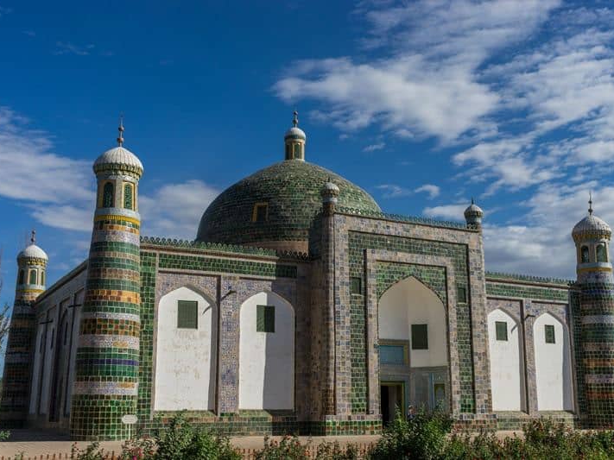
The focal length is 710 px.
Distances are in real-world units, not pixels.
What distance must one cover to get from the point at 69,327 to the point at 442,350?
12390 millimetres

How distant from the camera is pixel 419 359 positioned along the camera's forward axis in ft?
81.4

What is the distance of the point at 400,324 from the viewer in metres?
25.2

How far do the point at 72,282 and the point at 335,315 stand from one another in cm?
887

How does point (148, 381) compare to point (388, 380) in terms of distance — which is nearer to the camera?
point (148, 381)

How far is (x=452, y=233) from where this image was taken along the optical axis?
984 inches

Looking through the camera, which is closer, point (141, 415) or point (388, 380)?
point (141, 415)

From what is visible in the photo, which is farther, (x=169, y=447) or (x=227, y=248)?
(x=227, y=248)

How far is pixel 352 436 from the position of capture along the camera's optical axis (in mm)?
21105

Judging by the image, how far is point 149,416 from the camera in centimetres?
1967

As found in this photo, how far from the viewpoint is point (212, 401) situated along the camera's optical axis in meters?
20.9

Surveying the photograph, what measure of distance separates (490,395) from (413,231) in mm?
6121

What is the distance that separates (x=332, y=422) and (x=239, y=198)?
32.3 ft

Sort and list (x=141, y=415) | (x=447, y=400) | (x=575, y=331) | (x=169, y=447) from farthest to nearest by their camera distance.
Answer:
(x=575, y=331) → (x=447, y=400) → (x=141, y=415) → (x=169, y=447)

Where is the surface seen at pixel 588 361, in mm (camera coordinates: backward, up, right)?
(-27713, -5147, 11039)

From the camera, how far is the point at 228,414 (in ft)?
68.4

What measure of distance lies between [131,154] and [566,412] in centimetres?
1869

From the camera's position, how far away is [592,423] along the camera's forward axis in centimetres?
2724

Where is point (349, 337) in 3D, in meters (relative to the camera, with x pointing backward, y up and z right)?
(-21.97, -3.31, 1.31)

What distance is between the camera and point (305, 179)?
27.4 m

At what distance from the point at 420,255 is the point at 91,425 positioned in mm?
11826

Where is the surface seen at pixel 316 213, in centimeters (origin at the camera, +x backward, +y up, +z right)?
(-2615, 60, 35)

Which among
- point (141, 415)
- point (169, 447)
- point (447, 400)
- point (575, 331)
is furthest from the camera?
point (575, 331)
